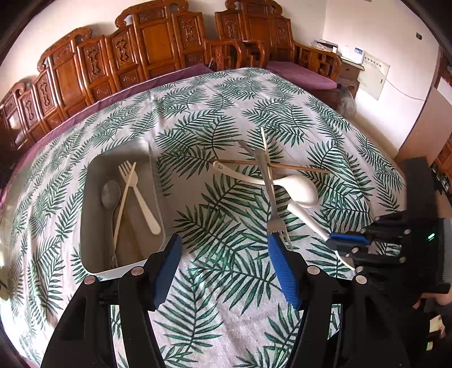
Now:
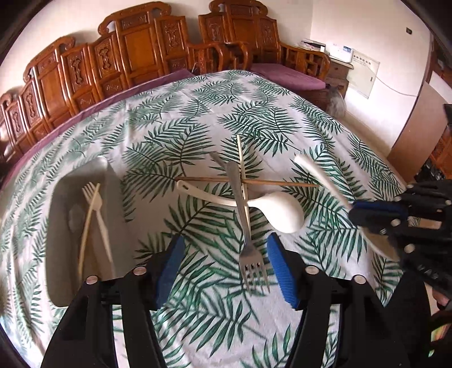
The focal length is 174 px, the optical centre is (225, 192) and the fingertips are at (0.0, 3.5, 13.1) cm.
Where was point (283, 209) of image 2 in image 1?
[303, 188]
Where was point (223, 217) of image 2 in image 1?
[253, 192]
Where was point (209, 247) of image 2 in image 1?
[242, 217]
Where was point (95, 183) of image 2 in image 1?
[131, 162]
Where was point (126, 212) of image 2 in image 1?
[164, 187]
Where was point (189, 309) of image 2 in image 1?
[224, 270]
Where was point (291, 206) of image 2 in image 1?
[309, 186]
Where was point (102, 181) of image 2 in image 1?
[142, 160]
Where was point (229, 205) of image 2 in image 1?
[257, 184]
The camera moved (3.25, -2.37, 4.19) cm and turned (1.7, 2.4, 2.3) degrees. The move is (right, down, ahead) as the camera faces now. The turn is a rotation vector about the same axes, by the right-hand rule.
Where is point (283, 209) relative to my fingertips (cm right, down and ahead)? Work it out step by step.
Match in image 1: (303, 188)
Lens distortion: too large to triangulate
Depth by eye ≈ 19.7 cm
Right of the camera ≈ 6.8 cm
Down from the camera ≈ 2.0 cm
Offset = (right, down, depth) − fingertips = (6.8, 2.0, 19.7) − (0.0, 3.5, 13.1) = (6.8, -1.5, 6.6) cm
If I closed now, would that point be between the fingertips? no
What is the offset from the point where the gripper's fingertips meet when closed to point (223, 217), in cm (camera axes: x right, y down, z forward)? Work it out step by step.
Match in image 1: (253, 192)
Lens distortion: small
With the camera's turn undone = (253, 192) rotated by (-1.7, -2.4, -2.3) degrees = (246, 196)
Disparity in x = 246 − 223 = 23 px
Pixels from centre = 246 − 225 = 21 px
Depth = (focal length × move right − pixels from centre × move ahead) / disparity = (174 × 3.25 − 21 × 4.19) / 23 = (565.5 − 87.99) / 23 = 477.51 / 23 = 20.8 cm
Right of the camera = (x − centre x) × depth / focal length = (223 − 225) × 20.8 / 174 = -0.2 cm
Down from the camera = (y − centre y) × depth / focal length = (217 − 192) × 20.8 / 174 = 3.0 cm
Offset = (right, down, depth) − fingertips = (-0.2, 3.0, 20.8) − (0.0, 3.5, 13.1) = (-0.2, -0.5, 7.7) cm
If I closed now, would that point be between the fingertips? no
